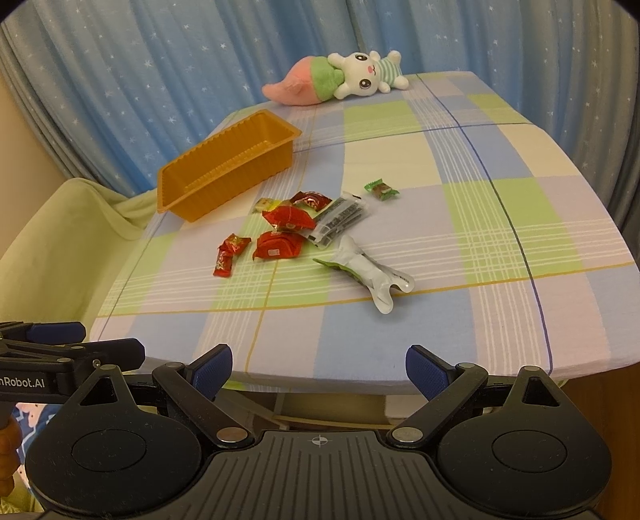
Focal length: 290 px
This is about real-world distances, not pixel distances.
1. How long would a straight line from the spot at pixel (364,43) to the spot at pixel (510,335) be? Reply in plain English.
Around 89.2 cm, point to point.
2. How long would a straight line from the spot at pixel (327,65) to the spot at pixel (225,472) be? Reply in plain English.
Around 79.2 cm, point to point.
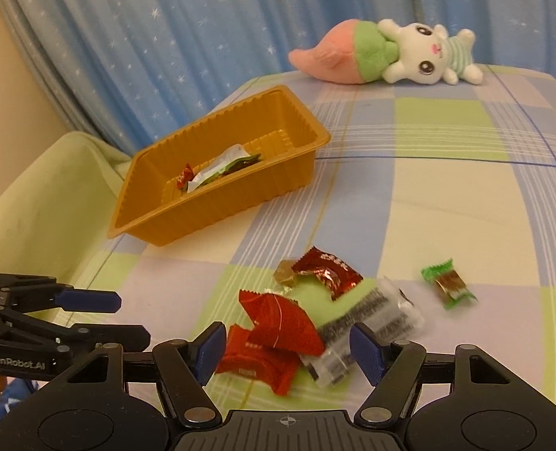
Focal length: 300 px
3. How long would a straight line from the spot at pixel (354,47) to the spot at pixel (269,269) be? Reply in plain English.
Around 41.5 cm, point to point.
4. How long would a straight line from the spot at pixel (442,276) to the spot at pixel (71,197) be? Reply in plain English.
Around 132.7 cm, point to point.
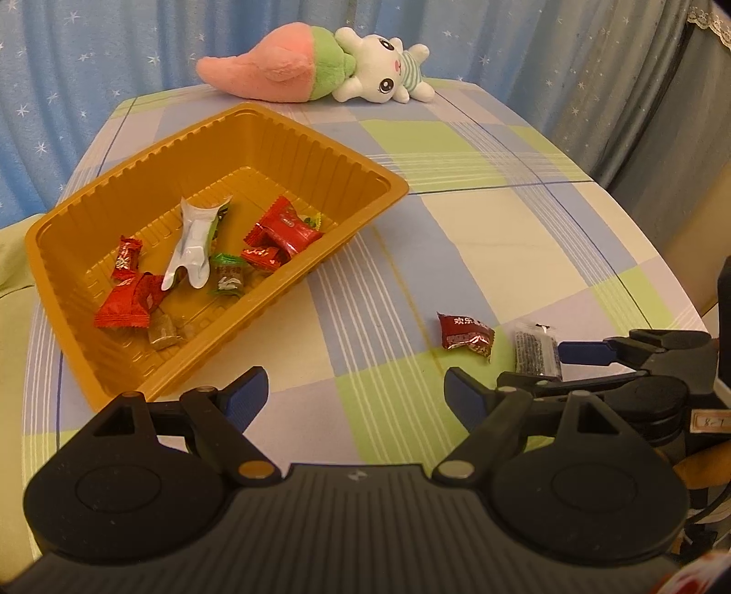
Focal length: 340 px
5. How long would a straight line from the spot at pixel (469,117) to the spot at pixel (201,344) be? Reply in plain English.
Around 57.8 cm, point to point.
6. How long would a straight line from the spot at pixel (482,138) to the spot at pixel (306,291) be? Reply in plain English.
Around 40.9 cm, point to point.
